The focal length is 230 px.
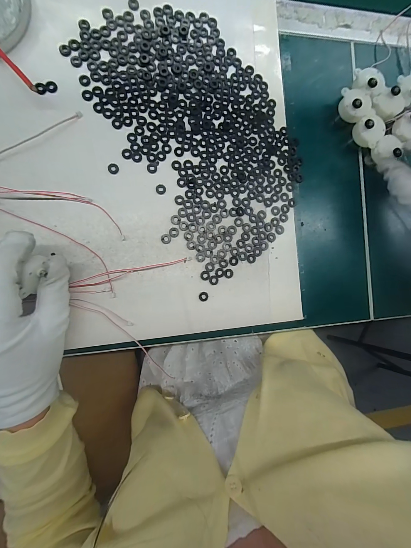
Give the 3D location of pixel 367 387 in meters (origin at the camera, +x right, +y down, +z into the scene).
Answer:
(0.797, 0.558, 1.121)

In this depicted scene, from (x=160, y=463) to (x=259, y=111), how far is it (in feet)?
1.23

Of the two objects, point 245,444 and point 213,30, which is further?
point 213,30

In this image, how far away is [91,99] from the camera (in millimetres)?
232

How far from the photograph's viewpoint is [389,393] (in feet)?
3.48

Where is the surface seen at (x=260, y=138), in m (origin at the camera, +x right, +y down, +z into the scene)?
(0.063, -0.156, 0.262)

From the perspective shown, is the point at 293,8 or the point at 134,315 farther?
the point at 293,8

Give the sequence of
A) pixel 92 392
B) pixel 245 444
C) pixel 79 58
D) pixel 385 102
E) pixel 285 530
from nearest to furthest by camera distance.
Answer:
pixel 285 530 → pixel 245 444 → pixel 79 58 → pixel 385 102 → pixel 92 392

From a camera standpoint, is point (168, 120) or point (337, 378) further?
point (337, 378)

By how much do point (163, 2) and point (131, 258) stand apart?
275mm

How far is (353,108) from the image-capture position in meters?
0.25

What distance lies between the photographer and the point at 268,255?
0.26 meters

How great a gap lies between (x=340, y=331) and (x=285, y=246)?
978 millimetres

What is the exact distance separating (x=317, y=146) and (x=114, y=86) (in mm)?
237

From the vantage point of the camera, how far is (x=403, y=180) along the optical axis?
0.795 ft

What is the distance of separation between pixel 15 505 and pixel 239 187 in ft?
1.32

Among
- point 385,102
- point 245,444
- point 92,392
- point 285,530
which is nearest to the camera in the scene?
point 285,530

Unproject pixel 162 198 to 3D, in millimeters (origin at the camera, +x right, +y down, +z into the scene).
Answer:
(-46, -81, 244)

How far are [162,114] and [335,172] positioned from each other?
215 millimetres

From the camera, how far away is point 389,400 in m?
1.07

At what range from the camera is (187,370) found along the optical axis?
0.34 metres

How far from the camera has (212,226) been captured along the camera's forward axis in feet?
0.83

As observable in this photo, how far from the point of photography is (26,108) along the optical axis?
223 mm
